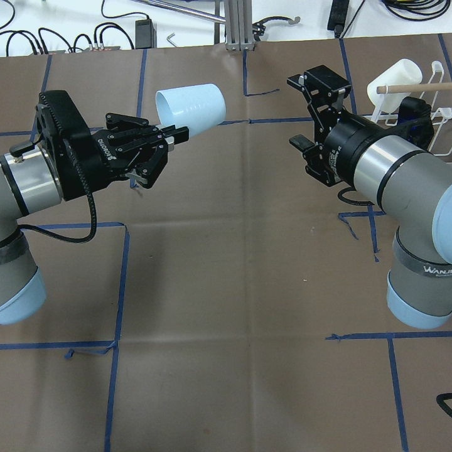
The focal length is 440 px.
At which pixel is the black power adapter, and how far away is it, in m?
(145, 34), 1.203 m
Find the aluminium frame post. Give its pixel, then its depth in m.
(238, 13), 0.970 m
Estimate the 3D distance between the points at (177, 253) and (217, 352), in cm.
20.6
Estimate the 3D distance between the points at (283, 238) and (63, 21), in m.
0.94
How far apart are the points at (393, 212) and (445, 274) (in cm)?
8.1
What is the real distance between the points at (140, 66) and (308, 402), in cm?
83.9
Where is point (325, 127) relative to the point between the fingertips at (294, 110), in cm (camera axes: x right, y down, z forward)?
2.8, 4.3, -7.9
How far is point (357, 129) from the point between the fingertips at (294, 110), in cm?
15.0
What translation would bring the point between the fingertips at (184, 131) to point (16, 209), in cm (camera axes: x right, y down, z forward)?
-17.8, 11.3, -11.0
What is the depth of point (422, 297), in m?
0.47
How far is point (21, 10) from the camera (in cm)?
129.1
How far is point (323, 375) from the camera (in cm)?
75.5
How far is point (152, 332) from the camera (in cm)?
80.1
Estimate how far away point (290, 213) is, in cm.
88.2
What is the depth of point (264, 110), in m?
0.99
